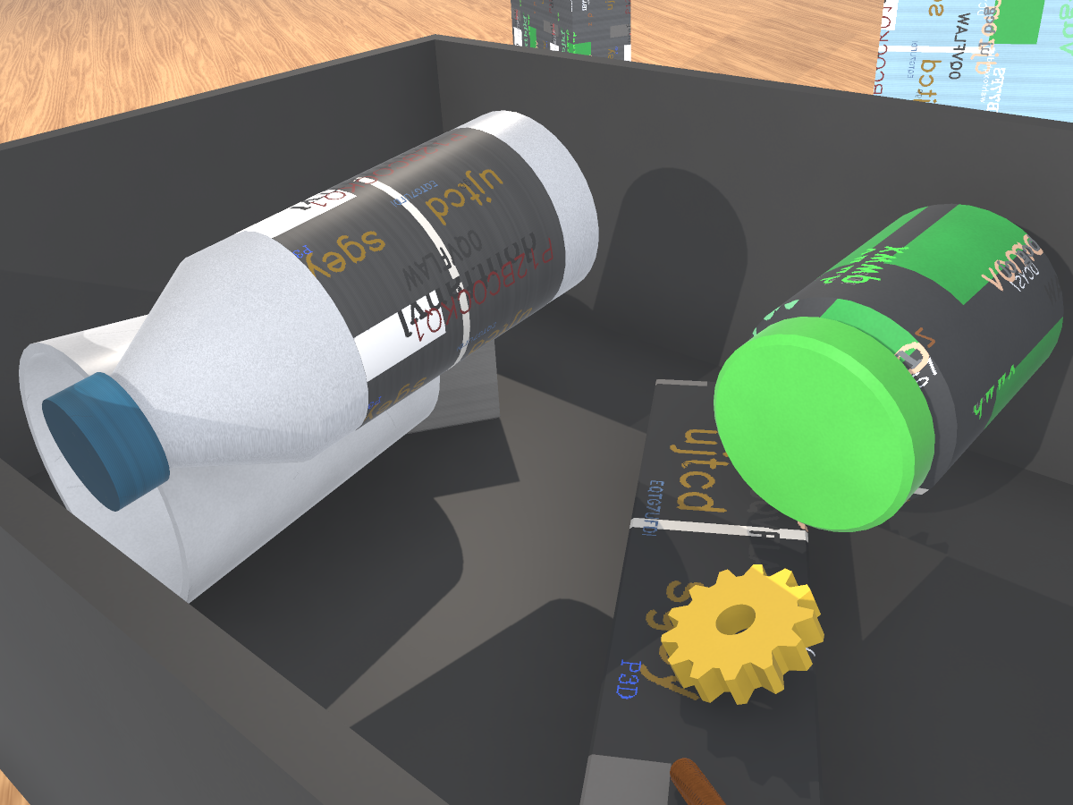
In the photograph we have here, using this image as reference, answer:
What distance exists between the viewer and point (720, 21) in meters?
1.074

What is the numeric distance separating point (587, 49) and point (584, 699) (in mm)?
398

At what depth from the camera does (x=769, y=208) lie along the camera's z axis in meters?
0.384

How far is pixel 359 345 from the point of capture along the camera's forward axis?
0.248m

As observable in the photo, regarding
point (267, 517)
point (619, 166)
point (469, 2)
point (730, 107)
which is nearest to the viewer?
point (267, 517)

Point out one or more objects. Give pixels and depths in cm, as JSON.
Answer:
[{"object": "jar", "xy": [888, 366], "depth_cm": 24.7}]

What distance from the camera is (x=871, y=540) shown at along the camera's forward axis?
0.329 meters

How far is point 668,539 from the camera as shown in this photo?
0.278 metres

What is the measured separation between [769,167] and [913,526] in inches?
5.45

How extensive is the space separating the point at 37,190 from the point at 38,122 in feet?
1.872

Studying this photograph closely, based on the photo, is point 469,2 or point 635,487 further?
point 469,2

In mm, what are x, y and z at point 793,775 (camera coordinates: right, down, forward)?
(52, 76, 210)

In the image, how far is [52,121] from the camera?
85.1 cm

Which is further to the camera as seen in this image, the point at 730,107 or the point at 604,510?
the point at 730,107

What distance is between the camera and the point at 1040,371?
1.116ft

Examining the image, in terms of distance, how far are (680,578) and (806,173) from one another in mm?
175

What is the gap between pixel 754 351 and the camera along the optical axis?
0.861 feet

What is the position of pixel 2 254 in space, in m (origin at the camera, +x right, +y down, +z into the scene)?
(-0.183, -0.051, 0.352)
